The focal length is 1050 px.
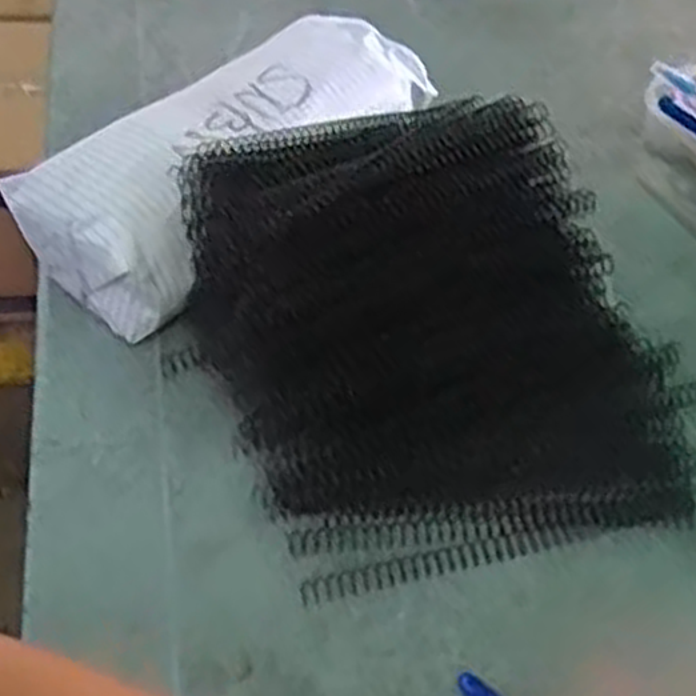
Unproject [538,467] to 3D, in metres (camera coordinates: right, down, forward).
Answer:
(0.096, 0.060, 0.548)

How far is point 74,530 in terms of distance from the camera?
51.3 centimetres

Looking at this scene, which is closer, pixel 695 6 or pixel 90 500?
pixel 90 500

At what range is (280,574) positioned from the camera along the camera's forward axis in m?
0.500

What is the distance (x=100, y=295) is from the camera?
0.566m

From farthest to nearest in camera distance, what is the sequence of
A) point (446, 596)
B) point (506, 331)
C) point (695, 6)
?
1. point (695, 6)
2. point (506, 331)
3. point (446, 596)

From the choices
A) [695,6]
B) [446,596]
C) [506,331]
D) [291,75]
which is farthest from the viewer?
[695,6]

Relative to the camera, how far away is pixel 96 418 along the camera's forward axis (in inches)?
21.91

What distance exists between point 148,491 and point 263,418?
0.229 feet

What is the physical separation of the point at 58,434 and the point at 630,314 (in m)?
0.323

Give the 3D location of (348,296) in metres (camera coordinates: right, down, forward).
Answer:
(0.000, -0.026, 0.526)

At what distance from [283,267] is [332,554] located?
0.464 feet

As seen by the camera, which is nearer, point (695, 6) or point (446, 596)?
point (446, 596)

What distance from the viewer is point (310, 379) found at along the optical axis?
20.46 inches

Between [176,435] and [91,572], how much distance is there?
82 millimetres

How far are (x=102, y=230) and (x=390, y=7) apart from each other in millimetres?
458

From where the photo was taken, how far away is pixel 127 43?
31.82 inches

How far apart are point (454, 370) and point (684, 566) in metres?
0.146

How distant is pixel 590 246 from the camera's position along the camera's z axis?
0.612 m

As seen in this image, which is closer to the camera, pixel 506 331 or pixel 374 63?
pixel 506 331

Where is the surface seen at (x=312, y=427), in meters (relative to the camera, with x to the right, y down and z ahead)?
(-0.017, 0.038, 0.517)

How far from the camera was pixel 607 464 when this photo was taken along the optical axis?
1.836ft

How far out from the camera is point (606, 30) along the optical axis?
0.882 metres
